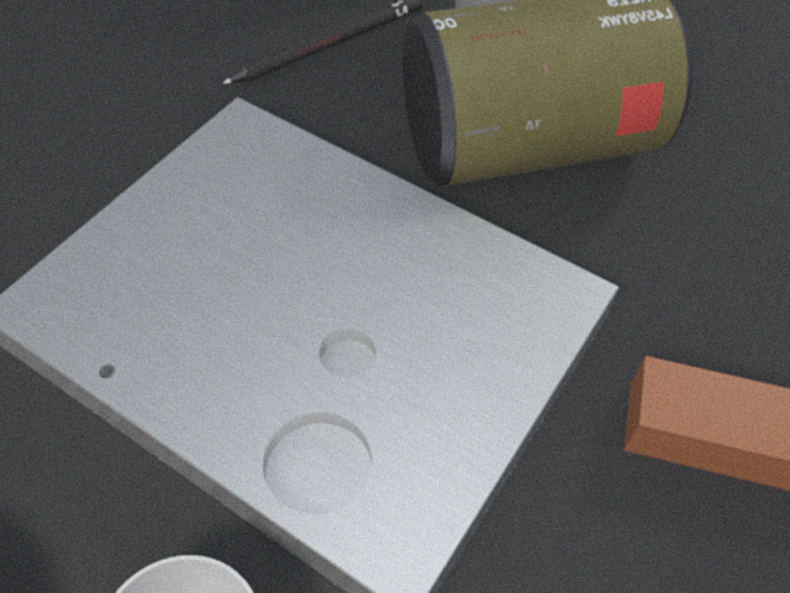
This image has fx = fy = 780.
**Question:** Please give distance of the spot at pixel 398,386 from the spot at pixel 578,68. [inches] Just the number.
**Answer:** 5.8

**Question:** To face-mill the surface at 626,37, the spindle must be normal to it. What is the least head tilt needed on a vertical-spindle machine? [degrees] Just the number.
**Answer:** 25

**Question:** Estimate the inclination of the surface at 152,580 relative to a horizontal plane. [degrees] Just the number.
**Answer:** 83

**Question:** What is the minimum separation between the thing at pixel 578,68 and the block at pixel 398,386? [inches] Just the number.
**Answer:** 0.4

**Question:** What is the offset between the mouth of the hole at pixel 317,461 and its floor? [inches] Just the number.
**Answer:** 0.3

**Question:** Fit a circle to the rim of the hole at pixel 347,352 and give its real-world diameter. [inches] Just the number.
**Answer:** 0.8

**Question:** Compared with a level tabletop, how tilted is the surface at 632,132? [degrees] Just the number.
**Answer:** 89

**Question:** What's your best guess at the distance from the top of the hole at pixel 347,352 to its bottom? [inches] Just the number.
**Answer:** 0.3

